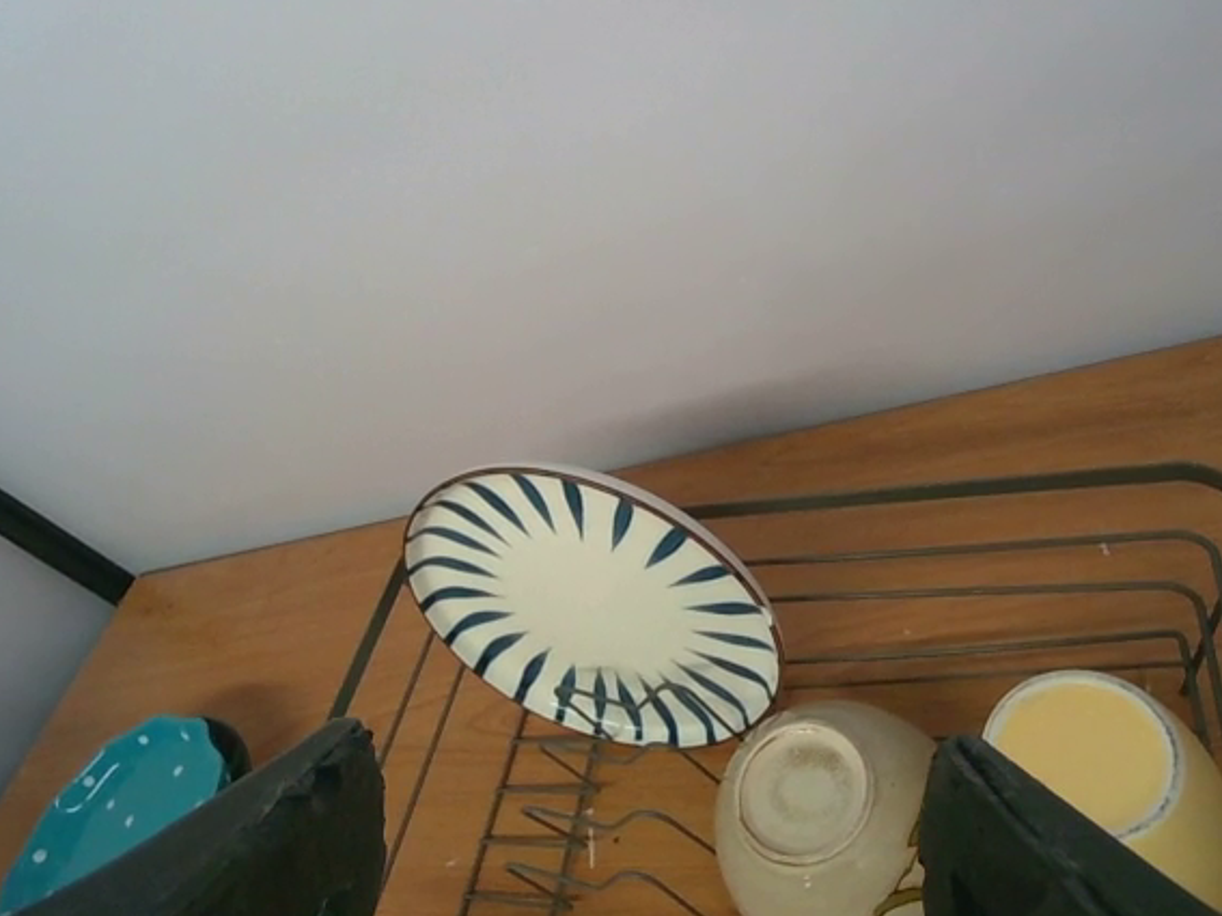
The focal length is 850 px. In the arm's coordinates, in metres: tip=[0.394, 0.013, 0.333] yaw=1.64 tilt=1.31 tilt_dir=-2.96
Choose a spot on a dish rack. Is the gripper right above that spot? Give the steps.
Dish rack: at (550, 865)
Going straight down, the gripper lands: below the image
Gap right in the image ≈ -0.211 m
Gap up in the image ≈ 0.134 m
Image right, in the arm's axes = (cos(yaw), sin(yaw)) = (cos(1.64), sin(1.64)) = (-0.069, 0.998)
Image up, in the arm's axes = (-sin(yaw), cos(yaw)) = (-0.998, -0.069)
Move = gap right × image right + gap up × image up = -0.211 × (-0.069, 0.998) + 0.134 × (-0.998, -0.069) = (-0.119, -0.220) m
New position = tip + move = (0.394, 0.013) + (-0.119, -0.220) = (0.275, -0.207) m
Distance to move = √((-0.119)² + (-0.220)²) = 0.250 m
Lined up (within 0.02 m)? 0.250 ≥ 0.02, so no
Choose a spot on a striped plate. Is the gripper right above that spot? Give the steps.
Striped plate: at (589, 600)
Going straight down, the gripper lands: below the image
Gap right in the image ≈ -0.132 m
Gap up in the image ≈ 0.212 m
Image right, in the arm's axes = (cos(yaw), sin(yaw)) = (cos(1.64), sin(1.64)) = (-0.069, 0.998)
Image up, in the arm's axes = (-sin(yaw), cos(yaw)) = (-0.998, -0.069)
Move = gap right × image right + gap up × image up = -0.132 × (-0.069, 0.998) + 0.212 × (-0.998, -0.069) = (-0.202, -0.146) m
New position = tip + move = (0.394, 0.013) + (-0.202, -0.146) = (0.192, -0.133) m
Distance to move = √((-0.202)² + (-0.146)²) = 0.249 m
Lined up (within 0.02 m)? 0.249 ≥ 0.02, so no
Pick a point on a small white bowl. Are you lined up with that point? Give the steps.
Small white bowl: at (820, 805)
Going straight down, the gripper lands: below the image
Gap right in the image ≈ -0.039 m
Gap up in the image ≈ 0.101 m
Image right, in the arm's axes = (cos(yaw), sin(yaw)) = (cos(1.64), sin(1.64)) = (-0.069, 0.998)
Image up, in the arm's axes = (-sin(yaw), cos(yaw)) = (-0.998, -0.069)
Move = gap right × image right + gap up × image up = -0.039 × (-0.069, 0.998) + 0.101 × (-0.998, -0.069) = (-0.098, -0.046) m
New position = tip + move = (0.394, 0.013) + (-0.098, -0.046) = (0.296, -0.033) m
Distance to move = √((-0.098)² + (-0.046)²) = 0.108 m
Lined up (within 0.02 m)? 0.108 ≥ 0.02, so no
